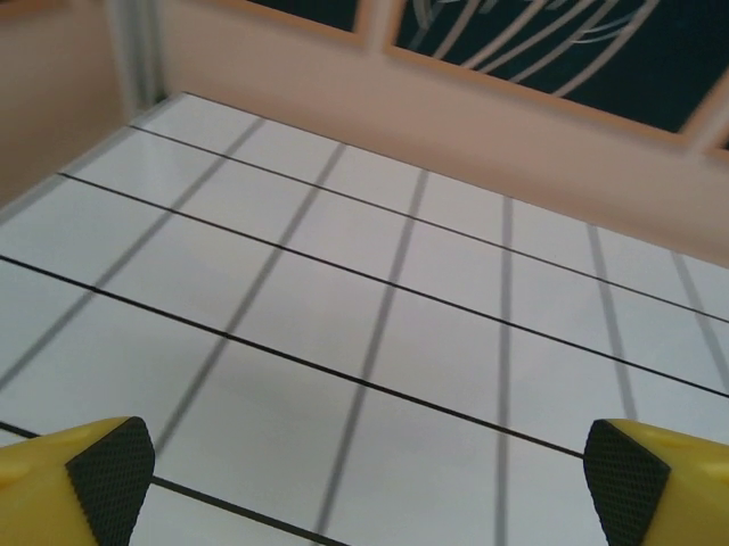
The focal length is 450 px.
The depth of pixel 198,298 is 32.8 cm.
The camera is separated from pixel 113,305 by 31.0 cm.
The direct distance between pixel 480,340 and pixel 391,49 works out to 31.2 cm.
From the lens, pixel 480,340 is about 35.6 cm away.
